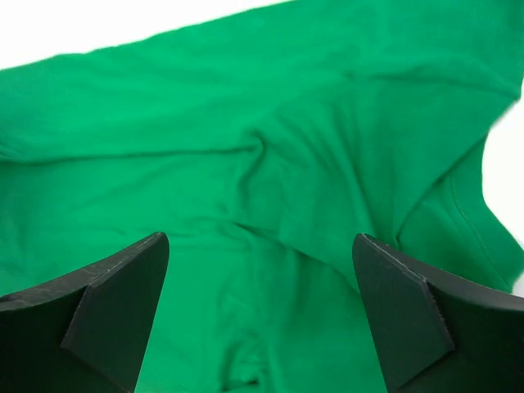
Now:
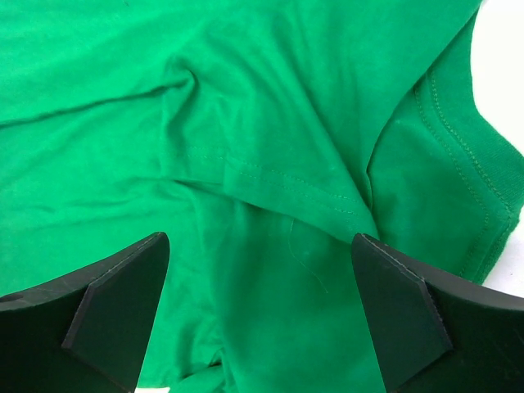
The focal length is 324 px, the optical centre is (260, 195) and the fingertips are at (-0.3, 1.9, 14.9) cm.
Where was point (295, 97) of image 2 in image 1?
[346, 173]
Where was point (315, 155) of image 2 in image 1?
[355, 219]
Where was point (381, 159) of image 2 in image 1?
[408, 229]
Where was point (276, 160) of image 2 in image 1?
[324, 219]
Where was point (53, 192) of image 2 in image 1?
[127, 218]
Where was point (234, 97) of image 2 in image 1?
[295, 165]
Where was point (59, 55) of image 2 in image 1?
[151, 110]
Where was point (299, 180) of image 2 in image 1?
[340, 237]
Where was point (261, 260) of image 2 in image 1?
[303, 299]
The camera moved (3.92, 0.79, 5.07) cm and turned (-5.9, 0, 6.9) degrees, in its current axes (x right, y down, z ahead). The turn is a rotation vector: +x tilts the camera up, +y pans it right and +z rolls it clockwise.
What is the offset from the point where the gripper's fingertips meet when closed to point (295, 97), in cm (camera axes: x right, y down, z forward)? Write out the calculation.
In image 1: (346, 173)
Lens distortion: small
Corrected for the turn = (346, 173) rotated by (5.9, 0, -6.9) degrees = (342, 129)
Shift in x = 342 − 295 = 47 px
Pixels from centre = 342 − 260 = 82 px
Depth = (focal length × move right − pixels from centre × move ahead) / shift = (324 × 3.92 − 82 × 5.07) / 47 = (1270.08 − 415.74) / 47 = 854.34 / 47 = 18.2 cm
Right of the camera = (x − centre x) × depth / focal length = (295 − 260) × 18.2 / 324 = 2.0 cm
Down from the camera = (y − centre y) × depth / focal length = (97 − 195) × 18.2 / 324 = -5.5 cm
Offset = (right, down, depth) − fingertips = (2.0, -5.5, 18.2) − (-0.3, 1.9, 14.9) = (2.3, -7.4, 3.3) cm
Between the fingers? no
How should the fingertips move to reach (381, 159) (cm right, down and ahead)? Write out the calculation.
In image 1: (408, 229)
Lens distortion: small
Corrected for the turn = (408, 229) rotated by (5.9, 0, -6.9) degrees = (409, 178)
Shift in x = 409 − 381 = 28 px
Pixels from centre = 409 − 260 = 149 px
Depth = (focal length × move right − pixels from centre × move ahead) / shift = (324 × 3.92 − 149 × 5.07) / 28 = (1270.08 − 755.43) / 28 = 514.65 / 28 = 18.4 cm
Right of the camera = (x − centre x) × depth / focal length = (381 − 260) × 18.4 / 324 = 6.9 cm
Down from the camera = (y − centre y) × depth / focal length = (159 − 195) × 18.4 / 324 = -2.0 cm
Offset = (right, down, depth) − fingertips = (6.9, -2.0, 18.4) − (-0.3, 1.9, 14.9) = (7.2, -3.9, 3.5) cm
Between the fingers? no
